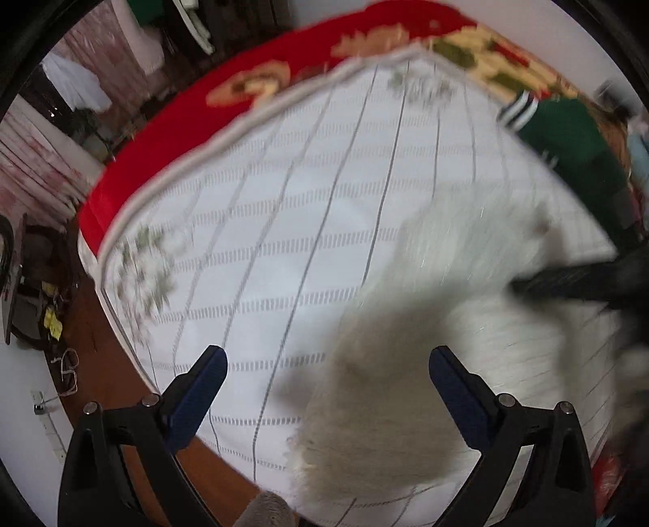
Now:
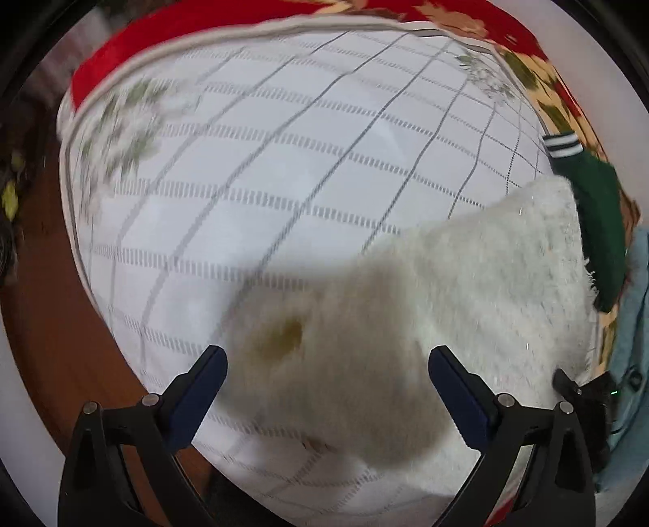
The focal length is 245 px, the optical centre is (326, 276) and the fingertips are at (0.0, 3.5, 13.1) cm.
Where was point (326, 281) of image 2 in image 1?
[330, 349]
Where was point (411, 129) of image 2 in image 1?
[365, 188]
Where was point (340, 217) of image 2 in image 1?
[328, 297]
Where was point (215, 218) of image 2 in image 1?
[237, 328]
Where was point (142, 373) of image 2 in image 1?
[217, 447]
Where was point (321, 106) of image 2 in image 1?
[285, 205]
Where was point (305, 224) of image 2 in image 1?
[302, 313]
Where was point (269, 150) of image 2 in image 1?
[257, 263]
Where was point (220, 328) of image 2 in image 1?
[262, 403]
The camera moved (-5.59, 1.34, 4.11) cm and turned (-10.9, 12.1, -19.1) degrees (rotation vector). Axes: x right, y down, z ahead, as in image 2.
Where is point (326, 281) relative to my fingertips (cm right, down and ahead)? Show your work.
In image 1: (330, 349)
Lens distortion: small
With the camera's turn undone = (330, 349) rotated by (10.9, -12.1, 19.1) degrees = (263, 291)
Disparity in x = 263 − 326 = -63 px
Pixels from centre = 263 − 326 = -63 px
Depth = (focal length × move right − pixels from centre × move ahead) / disparity = (245 × (-5.59) − (-63) × 4.11) / (-63) = (-1369.55 − (-258.93)) / (-63) = -1110.62 / (-63) = 17.6 cm
Right of the camera = (x − centre x) × depth / focal length = (326 − 326) × 17.6 / 245 = 0.0 cm
Down from the camera = (y − centre y) × depth / focal length = (281 − 276) × 17.6 / 245 = 0.4 cm
From the fingertips = (right, down, depth) − fingertips = (0.0, 0.4, 17.6) − (0.0, 3.5, 13.1) = (0.0, -3.1, 4.5) cm
Would the fingertips close on that exact spot? no
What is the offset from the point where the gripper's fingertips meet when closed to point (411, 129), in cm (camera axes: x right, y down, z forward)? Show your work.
In image 1: (365, 188)
Lens distortion: too large to triangulate
Estimated depth ≈ 20.1 cm
Right of the camera ≈ 8.5 cm
Down from the camera ≈ -14.6 cm
From the fingertips = (right, down, depth) − fingertips = (8.5, -14.6, 20.1) − (0.0, 3.5, 13.1) = (8.5, -18.1, 7.0) cm
Would the fingertips close on that exact spot? no
